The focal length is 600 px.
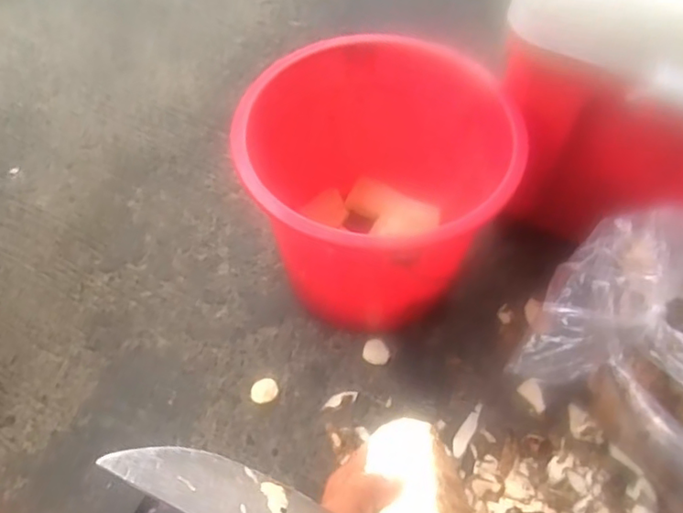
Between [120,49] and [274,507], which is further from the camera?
[120,49]

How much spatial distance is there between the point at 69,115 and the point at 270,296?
50.2 centimetres

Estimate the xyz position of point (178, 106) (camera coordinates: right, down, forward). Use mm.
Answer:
(-281, -259, 1045)

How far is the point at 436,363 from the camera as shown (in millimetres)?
808

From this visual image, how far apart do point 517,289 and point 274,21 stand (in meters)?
0.698

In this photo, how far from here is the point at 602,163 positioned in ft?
2.435

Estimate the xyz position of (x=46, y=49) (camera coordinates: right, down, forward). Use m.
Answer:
(-0.544, -0.380, 1.113)

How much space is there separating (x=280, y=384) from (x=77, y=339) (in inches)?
11.30

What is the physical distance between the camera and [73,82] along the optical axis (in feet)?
3.519

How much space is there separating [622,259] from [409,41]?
36.3cm

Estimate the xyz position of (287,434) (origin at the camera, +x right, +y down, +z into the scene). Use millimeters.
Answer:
(-67, 224, 762)

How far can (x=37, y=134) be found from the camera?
1.016 meters

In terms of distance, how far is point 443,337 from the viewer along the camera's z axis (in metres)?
0.825

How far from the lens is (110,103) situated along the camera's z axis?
105.1cm

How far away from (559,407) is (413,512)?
0.520m

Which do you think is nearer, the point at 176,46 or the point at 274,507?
the point at 274,507

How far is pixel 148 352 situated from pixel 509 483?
489 millimetres

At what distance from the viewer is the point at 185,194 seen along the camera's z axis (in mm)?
949

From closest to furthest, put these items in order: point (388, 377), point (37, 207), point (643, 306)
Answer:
point (643, 306), point (388, 377), point (37, 207)

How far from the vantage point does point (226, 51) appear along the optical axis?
1.115 m

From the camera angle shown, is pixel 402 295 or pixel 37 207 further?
pixel 37 207

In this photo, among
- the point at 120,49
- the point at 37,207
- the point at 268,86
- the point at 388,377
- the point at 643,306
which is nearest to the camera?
the point at 643,306

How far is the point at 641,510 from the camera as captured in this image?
0.684m
